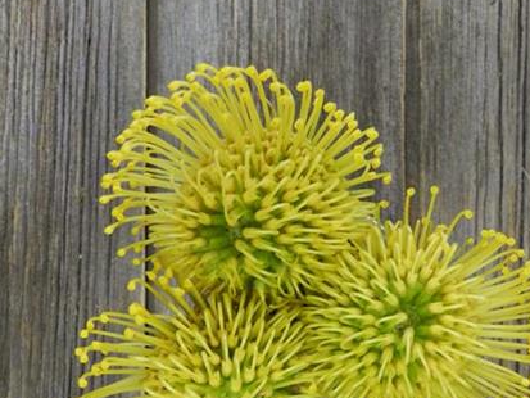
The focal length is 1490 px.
I need to know which of the flower head at pixel 244,180 and the point at 9,279 is farther from the camera. The point at 9,279 is further away.
What distance is the yellow floral spike at pixel 435,337 from the camera at? Give it in mm. 511 mm or so.
How far would I have to move to get from the flower cluster at pixel 288,311 to the flower head at pixel 244,180 in a straight line? Give it in mm. roughly 49 mm
